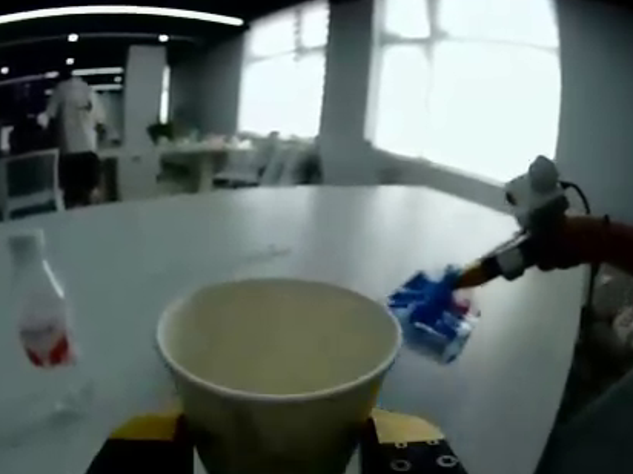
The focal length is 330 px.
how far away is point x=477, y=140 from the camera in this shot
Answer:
227.8 cm or so.
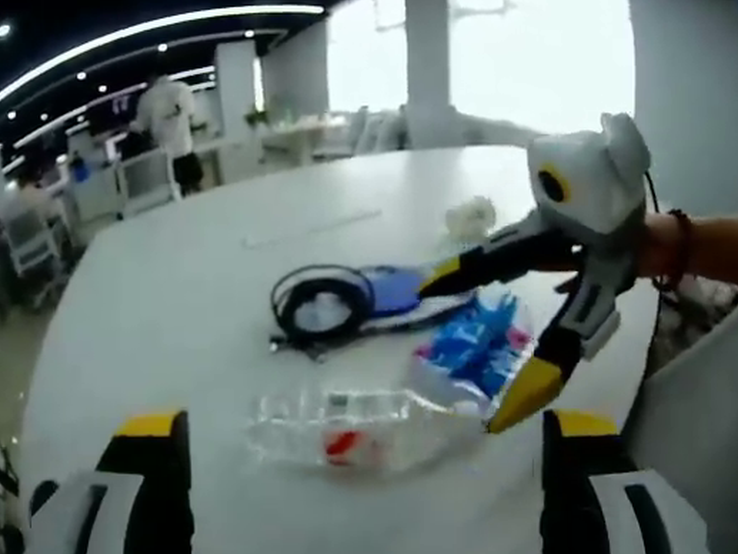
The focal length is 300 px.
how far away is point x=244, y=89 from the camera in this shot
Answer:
463.2 cm or so.
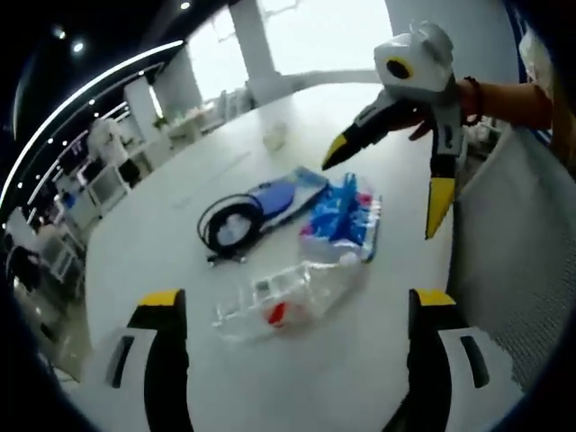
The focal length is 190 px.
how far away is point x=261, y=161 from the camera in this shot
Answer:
51.0 cm or so.
